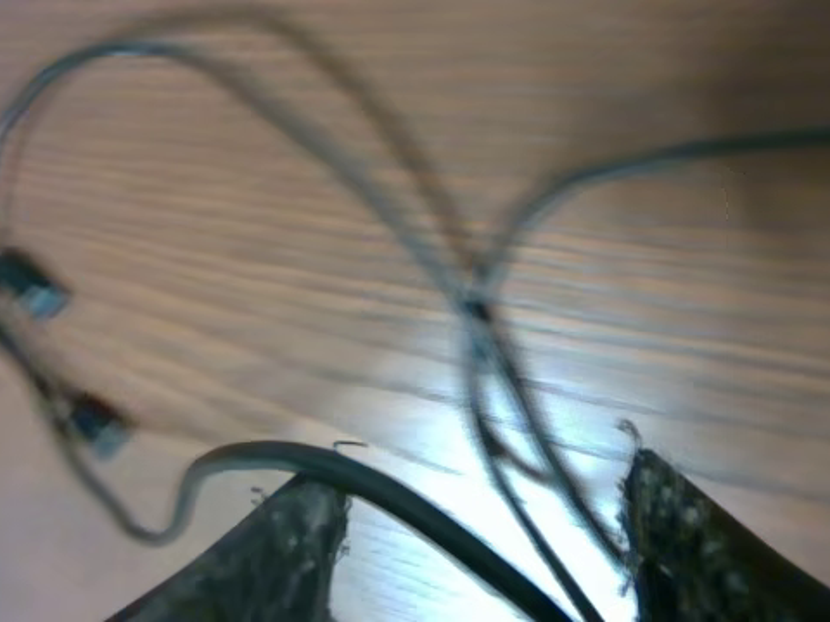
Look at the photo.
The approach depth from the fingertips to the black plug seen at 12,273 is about 6.9 in.
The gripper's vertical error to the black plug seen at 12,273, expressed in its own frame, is 0.9 in down.
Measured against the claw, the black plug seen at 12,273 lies left.
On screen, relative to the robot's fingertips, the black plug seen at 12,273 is higher.
